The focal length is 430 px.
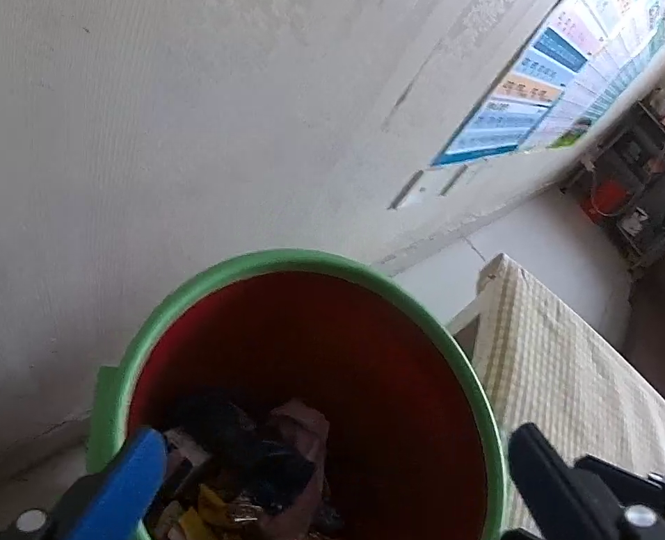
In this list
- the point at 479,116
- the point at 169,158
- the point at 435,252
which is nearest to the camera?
the point at 169,158

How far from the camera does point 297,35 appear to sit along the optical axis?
0.258 m

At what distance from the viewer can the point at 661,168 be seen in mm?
1939

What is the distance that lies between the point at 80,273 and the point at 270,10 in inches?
9.37

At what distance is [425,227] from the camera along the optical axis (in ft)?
3.060

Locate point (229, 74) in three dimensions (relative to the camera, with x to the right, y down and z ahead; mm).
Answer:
(-66, -128, 252)

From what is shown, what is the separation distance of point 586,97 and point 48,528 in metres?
1.252

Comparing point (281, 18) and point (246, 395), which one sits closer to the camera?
point (281, 18)

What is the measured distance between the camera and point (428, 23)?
329 millimetres

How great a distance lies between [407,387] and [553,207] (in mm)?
1960

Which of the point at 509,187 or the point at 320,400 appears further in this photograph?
the point at 509,187

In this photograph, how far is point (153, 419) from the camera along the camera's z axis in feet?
0.926

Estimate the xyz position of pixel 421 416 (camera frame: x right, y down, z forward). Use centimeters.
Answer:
(6.9, 11.2, 31.2)

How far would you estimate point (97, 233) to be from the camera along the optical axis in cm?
28.1

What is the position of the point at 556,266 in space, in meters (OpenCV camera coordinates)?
(0.897, -0.029, 1.554)

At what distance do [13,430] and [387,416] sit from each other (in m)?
0.431

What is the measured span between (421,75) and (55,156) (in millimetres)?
340

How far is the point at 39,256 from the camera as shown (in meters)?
0.251

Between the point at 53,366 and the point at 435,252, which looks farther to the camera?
the point at 435,252

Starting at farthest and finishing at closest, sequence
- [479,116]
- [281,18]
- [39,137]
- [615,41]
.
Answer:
[615,41] → [479,116] → [281,18] → [39,137]

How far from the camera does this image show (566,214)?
6.443ft

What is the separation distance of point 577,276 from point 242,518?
1.730 m

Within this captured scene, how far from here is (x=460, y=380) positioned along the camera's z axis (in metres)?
0.283
